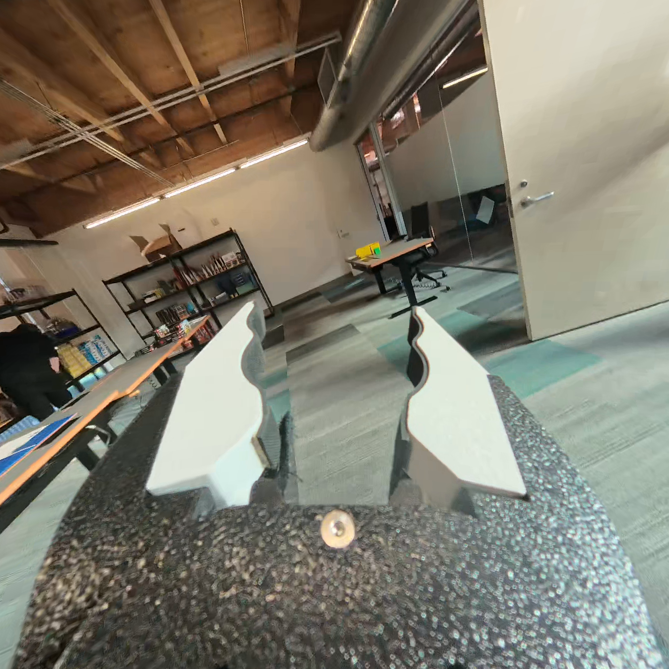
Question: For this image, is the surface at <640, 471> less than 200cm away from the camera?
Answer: yes

